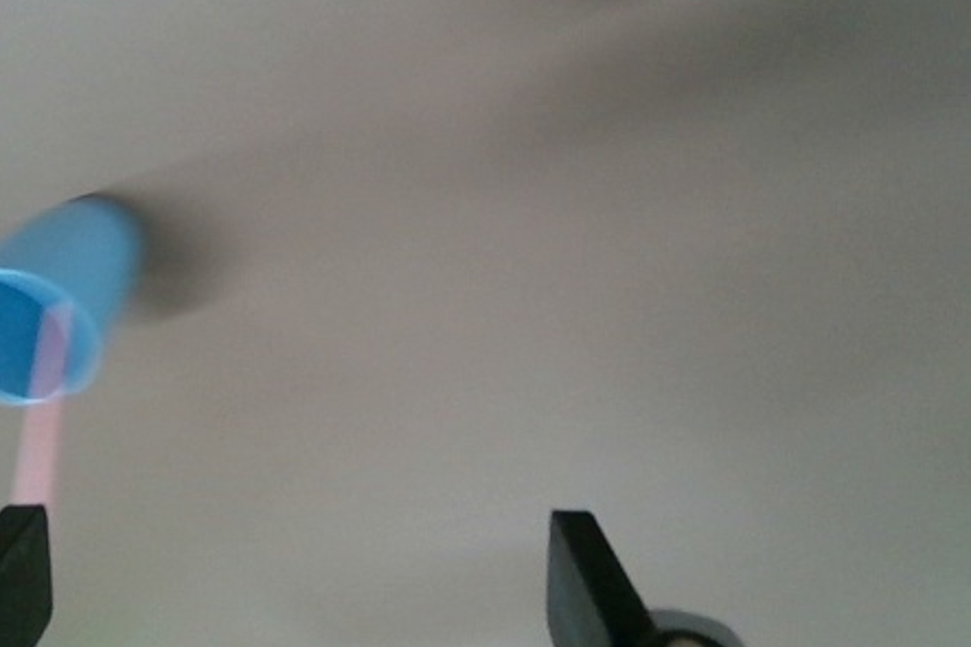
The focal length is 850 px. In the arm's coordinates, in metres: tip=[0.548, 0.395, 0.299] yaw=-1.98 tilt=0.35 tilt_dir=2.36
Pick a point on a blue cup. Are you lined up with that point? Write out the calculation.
Blue cup: pixel (64, 270)
Going straight down, the gripper lands at: (413, 85)
Error right in the image ~ -0.165 m
Error up in the image ~ -0.076 m
Image right, in the arm's axes = (cos(yaw), sin(yaw)) = (cos(-1.98), sin(-1.98)) = (-0.398, -0.917)
Image up, in the arm's axes = (-sin(yaw), cos(yaw)) = (0.917, -0.398)
Move = error right * image right + error up * image up = -0.165 * (-0.398, -0.917) + (-0.076) * (0.917, -0.398) = (-0.004, 0.182) m
Goal = tip + move = (0.548, 0.395) + (-0.004, 0.182) = (0.544, 0.577) m
Length of the move = sqrt((-0.004)**2 + 0.182**2) = 0.182 m
Lined up (within 0.02 m)? 0.182 >= 0.02, so no
